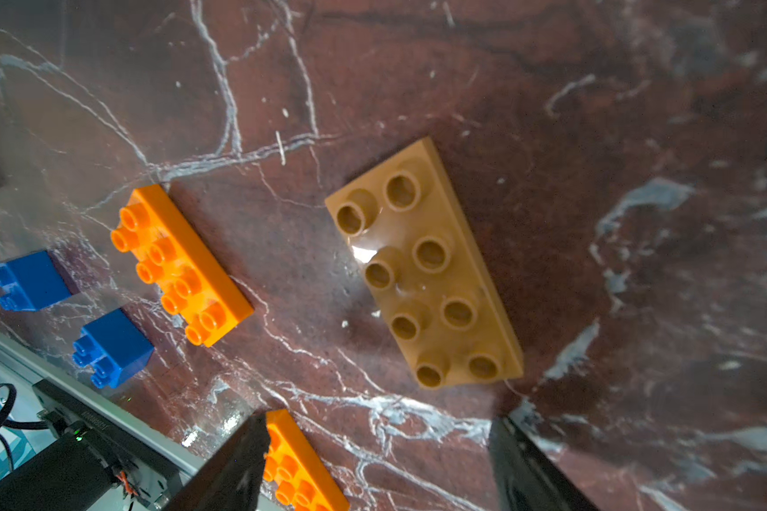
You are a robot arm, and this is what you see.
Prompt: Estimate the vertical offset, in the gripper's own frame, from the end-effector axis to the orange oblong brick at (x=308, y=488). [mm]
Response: 76 millimeters down.

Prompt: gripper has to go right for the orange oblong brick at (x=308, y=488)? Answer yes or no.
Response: No.

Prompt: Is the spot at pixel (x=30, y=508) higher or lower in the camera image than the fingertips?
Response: Lower.

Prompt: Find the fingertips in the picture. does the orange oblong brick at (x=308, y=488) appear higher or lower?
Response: Lower.

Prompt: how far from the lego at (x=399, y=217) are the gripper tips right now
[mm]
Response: 64 millimeters.

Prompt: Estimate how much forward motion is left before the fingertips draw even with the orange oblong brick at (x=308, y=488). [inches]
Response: 0.9 inches.

